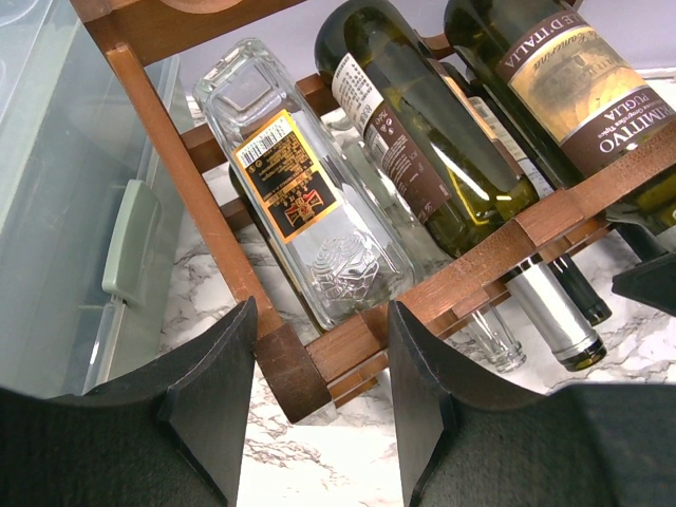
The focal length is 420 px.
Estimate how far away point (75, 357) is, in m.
0.279
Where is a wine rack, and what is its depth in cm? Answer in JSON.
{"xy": [134, 32], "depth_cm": 21.4}
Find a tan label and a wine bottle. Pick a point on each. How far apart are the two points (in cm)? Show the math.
Tan label: at (280, 168), depth ≈ 25.1 cm
Wine bottle: at (334, 240), depth ≈ 24.0 cm
Gap in the image plane ≈ 5.5 cm
Depth gap = 25.1 - 24.0 = 1.1 cm
Straight-line distance = √(gap in the image plane² + depth gap²) = √(5.5² + 1.1²) = 5.6 cm
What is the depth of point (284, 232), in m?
0.249
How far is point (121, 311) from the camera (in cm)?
30.1
